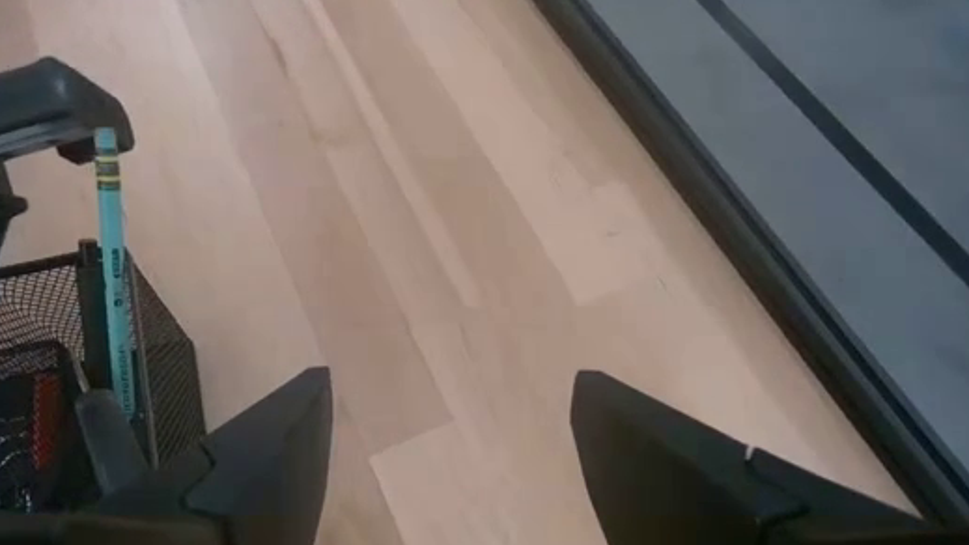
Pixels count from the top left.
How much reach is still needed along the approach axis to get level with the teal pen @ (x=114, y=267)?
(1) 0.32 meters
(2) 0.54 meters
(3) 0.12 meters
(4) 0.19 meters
3
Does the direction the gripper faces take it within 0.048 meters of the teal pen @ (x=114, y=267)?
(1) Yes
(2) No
2
